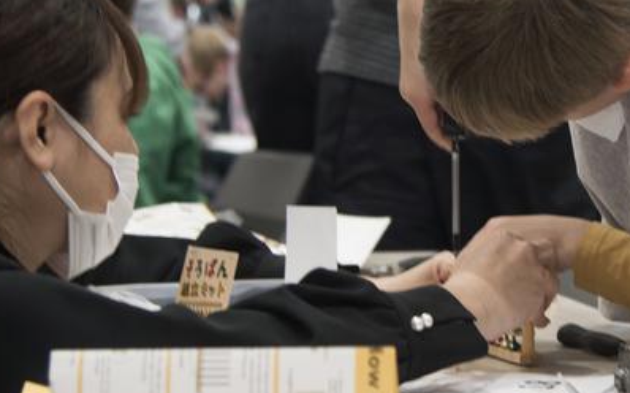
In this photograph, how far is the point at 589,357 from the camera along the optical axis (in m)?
1.56

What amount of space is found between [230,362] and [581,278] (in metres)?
0.63

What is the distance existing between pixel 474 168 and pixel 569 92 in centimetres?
87

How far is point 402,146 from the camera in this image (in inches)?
91.1

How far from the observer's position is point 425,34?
56.1 inches

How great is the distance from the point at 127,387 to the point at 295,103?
7.77ft

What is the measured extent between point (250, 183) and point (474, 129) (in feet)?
6.31

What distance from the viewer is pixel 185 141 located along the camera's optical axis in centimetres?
393

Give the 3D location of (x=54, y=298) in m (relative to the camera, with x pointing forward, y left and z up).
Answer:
(1.22, 0.21, -0.08)

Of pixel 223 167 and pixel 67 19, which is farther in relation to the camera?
pixel 223 167

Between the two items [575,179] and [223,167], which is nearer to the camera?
[575,179]

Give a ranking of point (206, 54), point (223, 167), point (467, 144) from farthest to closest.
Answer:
point (206, 54)
point (223, 167)
point (467, 144)

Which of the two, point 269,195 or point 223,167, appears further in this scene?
point 223,167

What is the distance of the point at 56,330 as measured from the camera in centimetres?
120

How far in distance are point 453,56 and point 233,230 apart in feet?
1.88

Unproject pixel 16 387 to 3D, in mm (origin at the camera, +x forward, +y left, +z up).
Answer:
(1202, 234, -151)

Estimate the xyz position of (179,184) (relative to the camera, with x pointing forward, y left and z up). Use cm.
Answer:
(398, 36, 3)

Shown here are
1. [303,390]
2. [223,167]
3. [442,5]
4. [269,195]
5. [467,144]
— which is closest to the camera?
[303,390]

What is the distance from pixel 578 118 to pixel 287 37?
1.79 m

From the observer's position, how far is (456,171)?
2172mm

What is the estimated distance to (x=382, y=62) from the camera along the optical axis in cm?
231

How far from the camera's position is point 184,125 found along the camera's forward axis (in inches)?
154

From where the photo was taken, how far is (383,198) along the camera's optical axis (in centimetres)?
234
